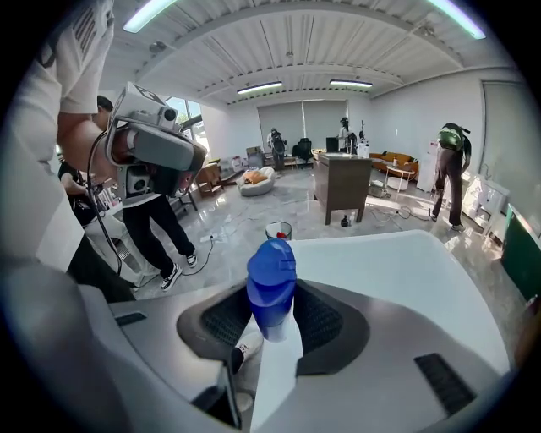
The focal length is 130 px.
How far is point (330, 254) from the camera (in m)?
0.43
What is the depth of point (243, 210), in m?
2.15
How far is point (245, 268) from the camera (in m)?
1.11
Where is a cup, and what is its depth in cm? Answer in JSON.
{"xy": [277, 231], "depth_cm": 120.8}
